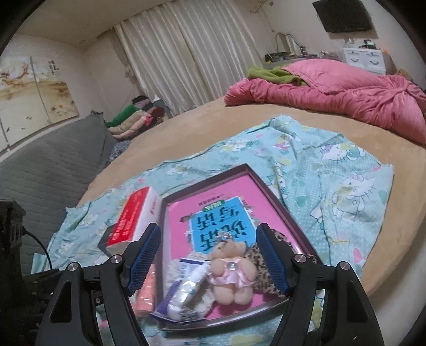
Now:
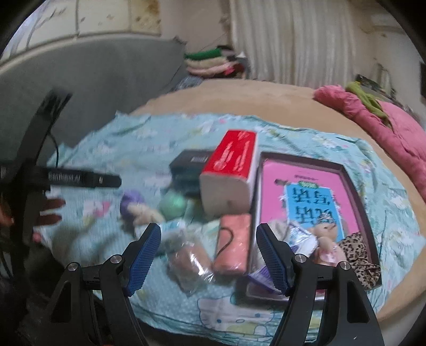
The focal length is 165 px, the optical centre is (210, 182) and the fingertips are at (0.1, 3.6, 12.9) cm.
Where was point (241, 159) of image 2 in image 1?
[129, 223]
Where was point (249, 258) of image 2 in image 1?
[156, 298]
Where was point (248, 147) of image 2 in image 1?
[138, 206]
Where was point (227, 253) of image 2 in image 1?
[139, 300]
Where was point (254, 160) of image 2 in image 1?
[142, 217]
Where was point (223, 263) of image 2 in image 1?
[137, 308]
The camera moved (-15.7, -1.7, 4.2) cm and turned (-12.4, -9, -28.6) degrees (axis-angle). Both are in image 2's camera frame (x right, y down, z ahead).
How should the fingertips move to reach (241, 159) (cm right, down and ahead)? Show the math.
In image 1: (129, 223)
Lens distortion: too large to triangulate
Depth ≈ 25.2 cm
Right of the camera ≈ 4.9 cm
Down from the camera ≈ -3.5 cm
From the fingertips = (right, down, depth) − fingertips = (4.9, -3.5, 25.2) − (0.1, 3.6, 12.9) = (4.8, -7.1, 12.3) cm
If I closed now, would that point be between the fingertips? no
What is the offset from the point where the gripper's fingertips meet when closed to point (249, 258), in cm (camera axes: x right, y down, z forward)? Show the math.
In image 1: (156, 298)
Lens distortion: too large to triangulate
Depth ≈ 18.3 cm
Right of the camera ≈ 4.9 cm
Down from the camera ≈ 9.3 cm
From the fingertips = (right, down, depth) − fingertips = (4.9, 9.3, 18.3) − (0.1, 3.6, 12.9) = (4.8, 5.7, 5.4) cm
If I closed now, would that point be between the fingertips? no
